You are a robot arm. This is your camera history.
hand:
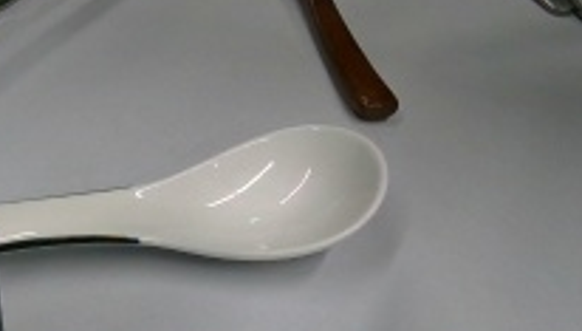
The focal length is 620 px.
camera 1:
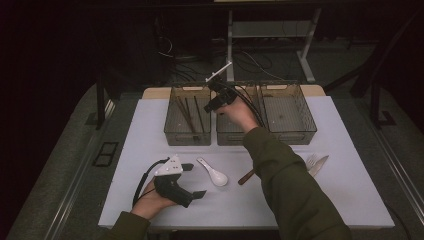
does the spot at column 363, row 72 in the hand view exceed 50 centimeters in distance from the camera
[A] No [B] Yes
A
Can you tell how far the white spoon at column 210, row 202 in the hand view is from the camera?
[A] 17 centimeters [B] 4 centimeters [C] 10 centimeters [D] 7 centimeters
A
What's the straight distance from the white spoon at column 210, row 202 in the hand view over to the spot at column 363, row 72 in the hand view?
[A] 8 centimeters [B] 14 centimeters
A
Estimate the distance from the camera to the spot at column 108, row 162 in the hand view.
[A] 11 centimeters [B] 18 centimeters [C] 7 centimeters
B
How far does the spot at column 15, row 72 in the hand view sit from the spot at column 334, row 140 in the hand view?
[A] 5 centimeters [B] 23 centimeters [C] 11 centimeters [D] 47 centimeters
C
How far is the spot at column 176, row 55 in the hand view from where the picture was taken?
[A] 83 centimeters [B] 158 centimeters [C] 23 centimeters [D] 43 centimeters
C
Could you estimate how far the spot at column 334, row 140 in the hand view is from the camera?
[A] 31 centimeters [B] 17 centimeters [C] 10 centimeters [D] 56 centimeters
B
